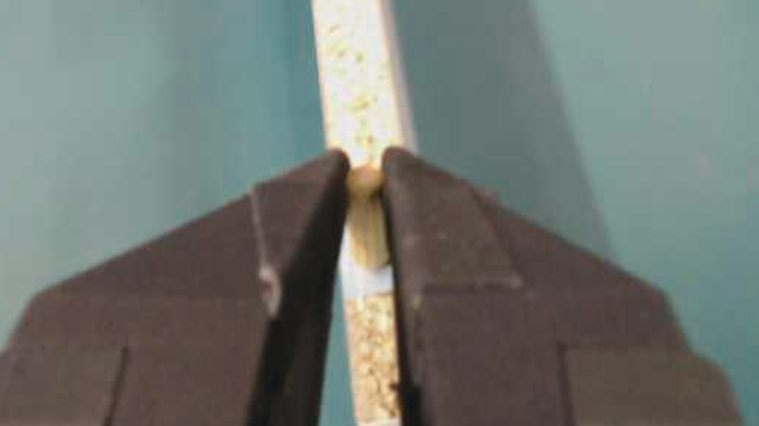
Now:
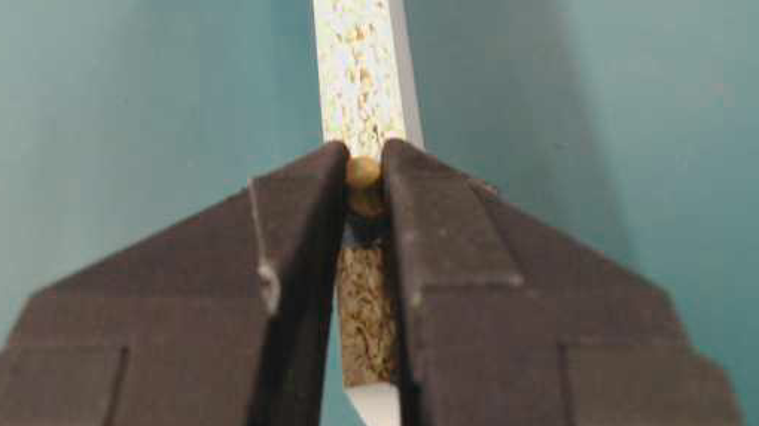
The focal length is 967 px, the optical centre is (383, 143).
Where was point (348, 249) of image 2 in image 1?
moved
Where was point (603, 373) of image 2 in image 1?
on the gripper
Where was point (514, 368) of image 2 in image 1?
on the gripper
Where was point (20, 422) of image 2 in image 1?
on the gripper
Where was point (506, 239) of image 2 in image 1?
on the gripper
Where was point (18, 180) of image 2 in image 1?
hidden
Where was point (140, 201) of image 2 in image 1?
hidden
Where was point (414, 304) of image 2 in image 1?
on the gripper
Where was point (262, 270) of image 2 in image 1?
on the gripper
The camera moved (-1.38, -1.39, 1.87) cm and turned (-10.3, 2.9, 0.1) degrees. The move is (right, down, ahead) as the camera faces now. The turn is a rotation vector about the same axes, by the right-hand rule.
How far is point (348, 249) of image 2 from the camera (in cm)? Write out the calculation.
Same point in image 1: it moved, so can't triangulate
Depth by eye ~ 14.4 cm
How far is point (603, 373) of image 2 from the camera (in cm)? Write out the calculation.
Same point in image 1: it moves with the camera, so can't triangulate
Depth by eye ~ 7.8 cm
